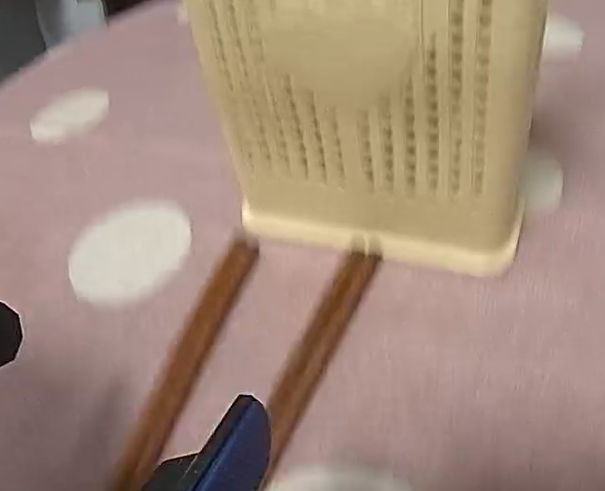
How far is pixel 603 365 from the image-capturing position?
0.638ft

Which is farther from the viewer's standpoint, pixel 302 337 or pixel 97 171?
pixel 97 171

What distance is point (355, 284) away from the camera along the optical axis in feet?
0.80

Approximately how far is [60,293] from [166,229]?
0.217ft

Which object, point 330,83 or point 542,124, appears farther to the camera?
point 542,124

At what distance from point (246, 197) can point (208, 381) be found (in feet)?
0.30

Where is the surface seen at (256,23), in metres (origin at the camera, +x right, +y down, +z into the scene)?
(-0.020, -0.081, 0.202)

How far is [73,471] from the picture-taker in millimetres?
203

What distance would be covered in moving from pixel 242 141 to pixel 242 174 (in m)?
0.02

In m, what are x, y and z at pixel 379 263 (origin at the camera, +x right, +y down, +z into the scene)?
(0.034, 0.008, 0.253)

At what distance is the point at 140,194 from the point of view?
12.80 inches

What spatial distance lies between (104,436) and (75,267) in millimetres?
106

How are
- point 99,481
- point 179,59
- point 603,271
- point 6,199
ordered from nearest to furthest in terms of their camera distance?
point 99,481
point 603,271
point 6,199
point 179,59

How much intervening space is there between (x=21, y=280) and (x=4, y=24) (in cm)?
79.9

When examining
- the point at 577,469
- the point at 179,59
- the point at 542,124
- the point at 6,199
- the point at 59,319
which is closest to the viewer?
the point at 577,469

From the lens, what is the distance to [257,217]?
0.28 metres

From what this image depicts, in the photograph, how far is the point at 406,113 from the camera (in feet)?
0.66

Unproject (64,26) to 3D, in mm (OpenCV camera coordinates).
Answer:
(-460, -387, 944)

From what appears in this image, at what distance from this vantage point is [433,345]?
21.8 centimetres

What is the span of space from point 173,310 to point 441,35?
0.16m

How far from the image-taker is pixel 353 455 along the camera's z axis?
191mm

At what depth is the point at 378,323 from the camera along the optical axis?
23.1 centimetres

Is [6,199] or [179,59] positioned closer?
[6,199]
